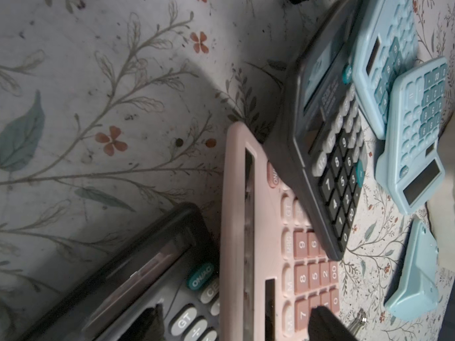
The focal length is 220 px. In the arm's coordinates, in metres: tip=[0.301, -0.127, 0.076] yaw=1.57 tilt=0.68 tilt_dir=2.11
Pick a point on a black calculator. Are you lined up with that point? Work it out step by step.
Black calculator: pixel (186, 337)
Spot straight below the gripper: (232, 317)
Offset right in the picture ≈ -0.005 m
Offset up in the picture ≈ -0.035 m
Picture right, in the arm's axes = (cos(yaw), sin(yaw)) = (cos(1.57), sin(1.57)) = (0.001, 1.000)
Picture up, in the arm's axes = (-sin(yaw), cos(yaw)) = (-1.000, 0.001)
Move = offset right × picture right + offset up × picture up = -0.005 × (0.001, 1.000) + (-0.035) × (-1.000, 0.001) = (0.035, -0.005) m
Target = tip + move = (0.301, -0.127) + (0.035, -0.005) = (0.336, -0.132) m
Distance to move = √(0.035² + (-0.005)²) = 0.035 m
Lined up (within 0.02 m)? 0.035 ≥ 0.02, so no
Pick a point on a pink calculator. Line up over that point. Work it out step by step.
Pink calculator: pixel (259, 261)
Spot straight below the gripper: (232, 317)
Offset right in the picture ≈ 0.026 m
Offset up in the picture ≈ 0.012 m
Picture right, in the arm's axes = (cos(yaw), sin(yaw)) = (cos(1.57), sin(1.57)) = (0.001, 1.000)
Picture up, in the arm's axes = (-sin(yaw), cos(yaw)) = (-1.000, 0.001)
Move = offset right × picture right + offset up × picture up = 0.026 × (0.001, 1.000) + 0.012 × (-1.000, 0.001) = (-0.012, 0.026) m
Target = tip + move = (0.301, -0.127) + (-0.012, 0.026) = (0.289, -0.101) m
Distance to move = √((-0.012)² + 0.026²) = 0.029 m
Lined up before the move (within 0.02 m)? 0.029 ≥ 0.02, so no
